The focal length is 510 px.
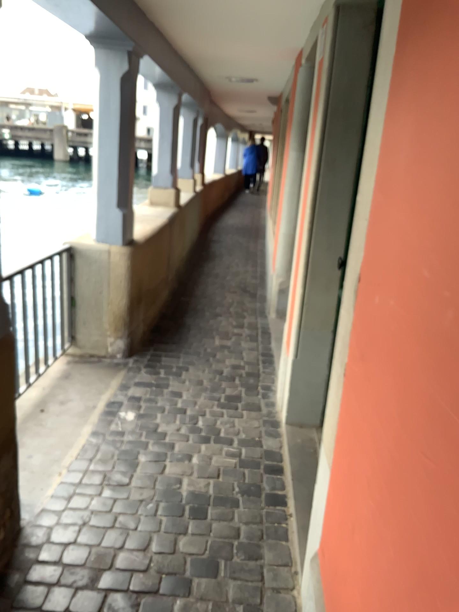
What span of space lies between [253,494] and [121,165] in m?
2.01

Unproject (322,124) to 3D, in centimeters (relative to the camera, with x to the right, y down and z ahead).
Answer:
(42, -78, 228)

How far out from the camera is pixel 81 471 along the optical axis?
2197 mm

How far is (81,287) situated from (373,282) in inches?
98.6

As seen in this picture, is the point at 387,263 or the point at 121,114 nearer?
the point at 387,263

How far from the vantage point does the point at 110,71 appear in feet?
9.50

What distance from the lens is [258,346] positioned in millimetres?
3680

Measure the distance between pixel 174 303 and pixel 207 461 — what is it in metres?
2.42

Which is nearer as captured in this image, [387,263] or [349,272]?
[387,263]

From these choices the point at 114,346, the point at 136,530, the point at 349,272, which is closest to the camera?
the point at 349,272

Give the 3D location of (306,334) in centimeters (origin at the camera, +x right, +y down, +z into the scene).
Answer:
(37, 17, 245)

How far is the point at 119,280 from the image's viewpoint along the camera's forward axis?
322cm

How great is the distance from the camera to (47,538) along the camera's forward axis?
1.81 meters

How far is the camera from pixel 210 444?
2449mm

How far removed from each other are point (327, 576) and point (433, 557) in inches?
27.2

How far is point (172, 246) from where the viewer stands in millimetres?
4723

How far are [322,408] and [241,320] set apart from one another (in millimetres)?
1788

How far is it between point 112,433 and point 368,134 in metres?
1.80

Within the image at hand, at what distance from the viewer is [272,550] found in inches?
71.9

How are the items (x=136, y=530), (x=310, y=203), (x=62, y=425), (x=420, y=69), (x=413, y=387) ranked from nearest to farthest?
(x=413, y=387) → (x=420, y=69) → (x=136, y=530) → (x=310, y=203) → (x=62, y=425)

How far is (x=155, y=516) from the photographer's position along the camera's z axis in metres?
1.95

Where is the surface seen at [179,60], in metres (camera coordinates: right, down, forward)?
(-0.42, -2.04, 4.39)

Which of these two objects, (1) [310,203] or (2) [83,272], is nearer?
(1) [310,203]
